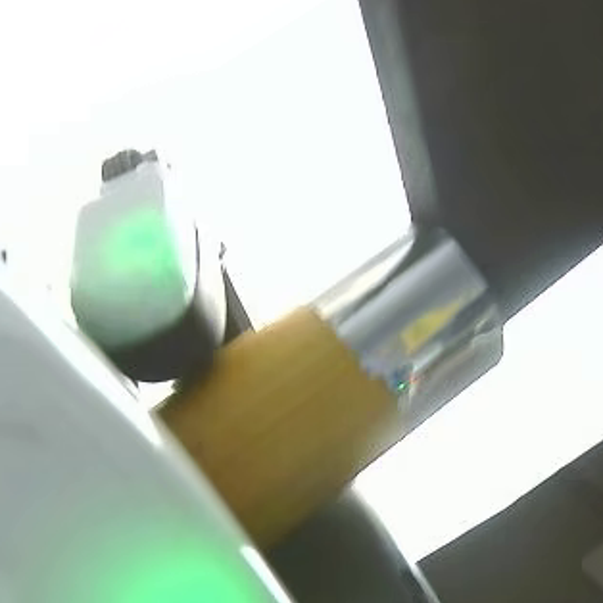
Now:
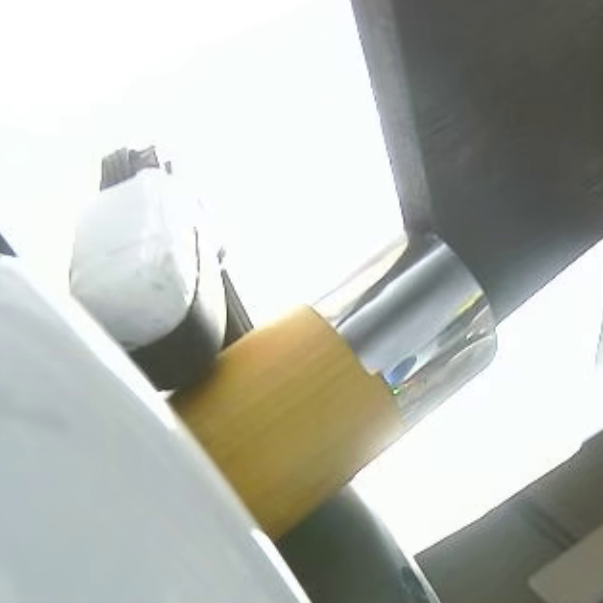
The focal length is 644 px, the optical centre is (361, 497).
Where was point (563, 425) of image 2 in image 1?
[593, 401]
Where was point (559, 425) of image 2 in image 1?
[589, 402]
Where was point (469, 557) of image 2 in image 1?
[517, 540]
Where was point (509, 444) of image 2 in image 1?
[534, 425]
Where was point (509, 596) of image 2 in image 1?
[561, 578]
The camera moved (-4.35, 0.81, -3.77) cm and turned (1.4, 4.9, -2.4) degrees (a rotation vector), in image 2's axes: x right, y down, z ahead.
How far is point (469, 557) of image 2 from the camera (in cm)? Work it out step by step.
In image 1: (517, 540)
Lens distortion: small
With the camera's turn undone = (517, 540) rotated by (-1.4, -4.9, 2.4) degrees = (458, 560)
Shift in x = 458 - 469 = -11 px
Pixels from centre = 458 - 361 = 97 px
Depth = (focal length * move right - pixels from centre * move ahead) / shift = (644 * (-4.35) - 97 * (-3.77)) / (-11) = (-2801.4 - (-365.69)) / (-11) = -2435.71 / (-11) = 221.4 cm
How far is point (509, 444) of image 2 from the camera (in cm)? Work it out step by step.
In image 1: (534, 425)
Lens distortion: small
With the camera's turn undone = (534, 425) rotated by (-1.4, -4.9, 2.4) degrees = (478, 448)
Shift in x = 478 - 509 = -31 px
Pixels from centre = 478 - 361 = 117 px
Depth = (focal length * move right - pixels from centre * move ahead) / shift = (644 * (-4.35) - 117 * (-3.77)) / (-31) = (-2801.4 - (-441.09)) / (-31) = -2360.31 / (-31) = 76.1 cm
